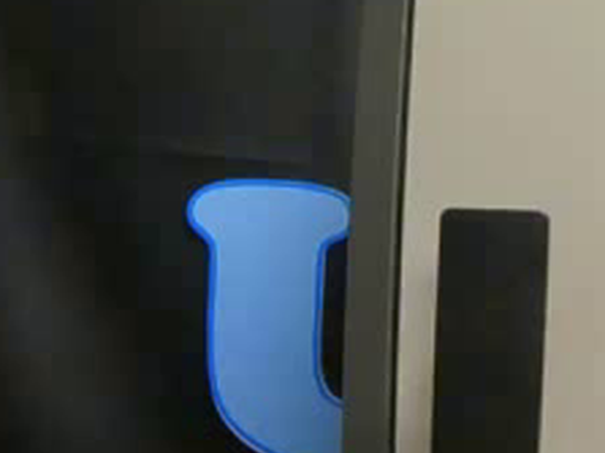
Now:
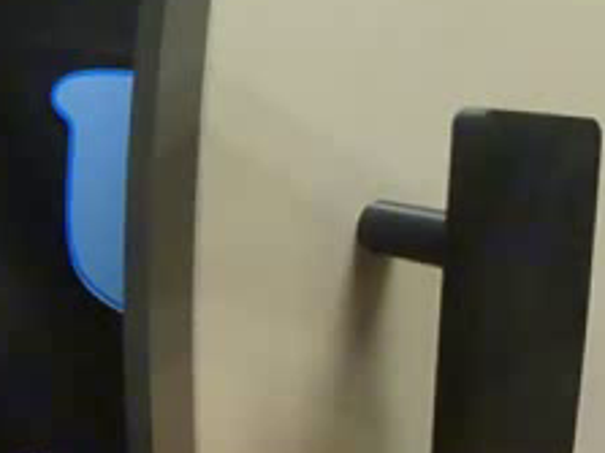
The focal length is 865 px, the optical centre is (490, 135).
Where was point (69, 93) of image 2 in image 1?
[209, 206]
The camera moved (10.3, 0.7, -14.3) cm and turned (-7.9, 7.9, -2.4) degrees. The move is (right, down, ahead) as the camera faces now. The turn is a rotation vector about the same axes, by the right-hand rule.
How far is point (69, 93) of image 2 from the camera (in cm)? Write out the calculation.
Same point in image 1: (209, 206)
Lens distortion: too large to triangulate
Estimated depth ≈ 86.6 cm
